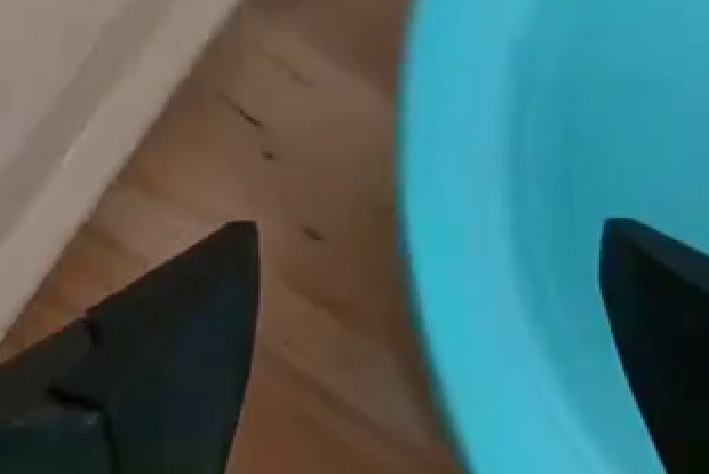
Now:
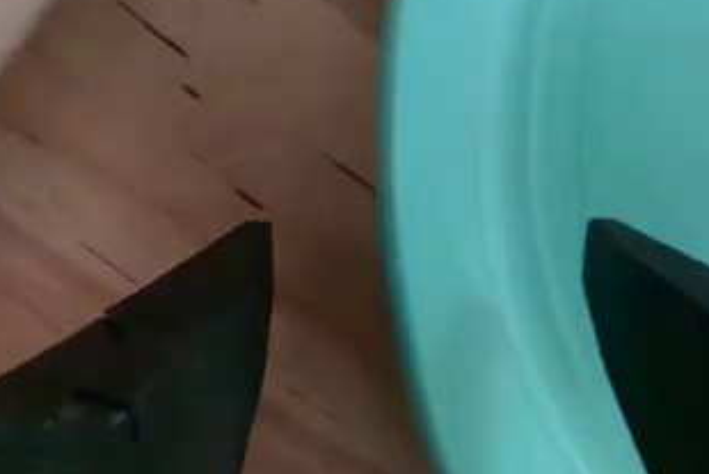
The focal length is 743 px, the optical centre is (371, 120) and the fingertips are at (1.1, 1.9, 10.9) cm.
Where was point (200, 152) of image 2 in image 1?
[275, 200]
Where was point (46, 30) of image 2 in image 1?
[171, 112]
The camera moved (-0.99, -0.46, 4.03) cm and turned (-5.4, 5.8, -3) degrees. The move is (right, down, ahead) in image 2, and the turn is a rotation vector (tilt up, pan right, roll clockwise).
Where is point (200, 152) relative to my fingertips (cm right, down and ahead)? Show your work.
In image 1: (275, 200)
Lens distortion: small
Corrected for the turn = (275, 200) rotated by (5.4, -5.8, 3) degrees = (196, 123)
Shift in y = 123 - 152 = -29 px
Pixels from centre = 123 - 120 = 3 px
Depth = (focal length * move down - pixels from centre * move ahead) / shift = (743 * (-0.46) - 3 * 4.03) / (-29) = (-341.78 - 12.09) / (-29) = -353.87 / (-29) = 12.2 cm
Right of the camera = (x - centre x) * depth / focal length = (200 - 371) * 12.2 / 743 = -2.8 cm
Down from the camera = (y - centre y) * depth / focal length = (152 - 120) * 12.2 / 743 = 0.5 cm
Offset = (right, down, depth) - fingertips = (-2.8, 0.5, 12.2) - (1.1, 1.9, 10.9) = (-3.9, -1.4, 1.3) cm
Would the fingertips close on that exact spot? no
